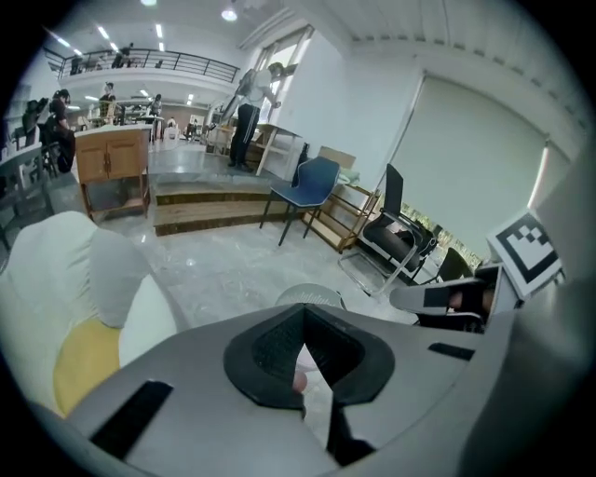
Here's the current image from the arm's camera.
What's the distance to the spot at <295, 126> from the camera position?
about 6.8 ft
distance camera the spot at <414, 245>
about 2.4 ft
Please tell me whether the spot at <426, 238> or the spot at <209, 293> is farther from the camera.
the spot at <426, 238>
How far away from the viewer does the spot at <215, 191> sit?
about 4.0 ft
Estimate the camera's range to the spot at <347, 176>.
about 4.0 ft
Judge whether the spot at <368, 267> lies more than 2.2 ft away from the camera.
yes
